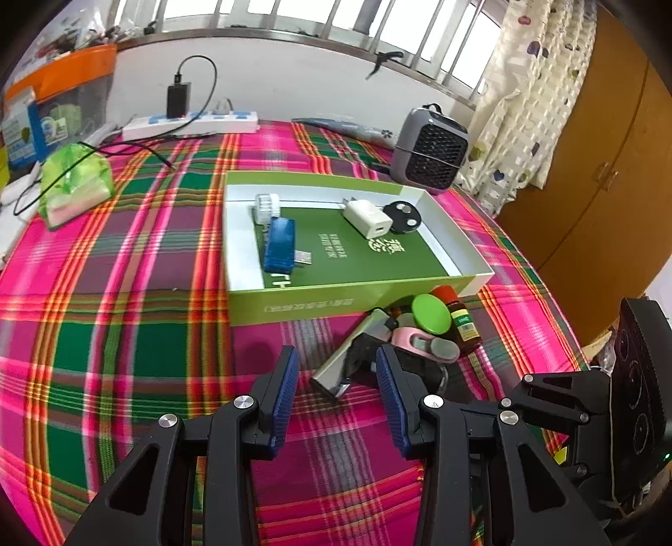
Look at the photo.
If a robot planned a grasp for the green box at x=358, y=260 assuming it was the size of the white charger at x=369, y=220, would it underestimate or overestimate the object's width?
underestimate
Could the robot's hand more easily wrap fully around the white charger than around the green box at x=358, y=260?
yes
